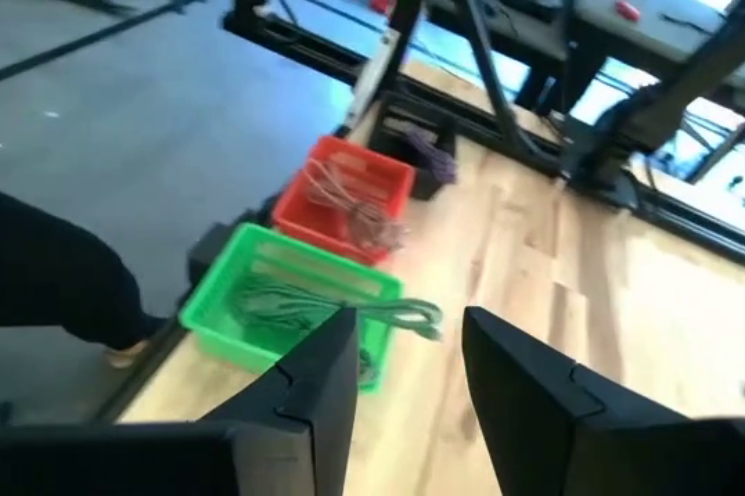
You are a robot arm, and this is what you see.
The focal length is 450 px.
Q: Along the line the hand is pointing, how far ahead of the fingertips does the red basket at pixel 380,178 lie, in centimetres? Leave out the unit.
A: 41.9
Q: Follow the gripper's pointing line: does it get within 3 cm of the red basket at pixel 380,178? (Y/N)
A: N
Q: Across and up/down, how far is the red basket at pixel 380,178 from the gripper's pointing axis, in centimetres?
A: 0.5 left and 5.1 down
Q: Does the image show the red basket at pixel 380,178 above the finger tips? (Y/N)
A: Y
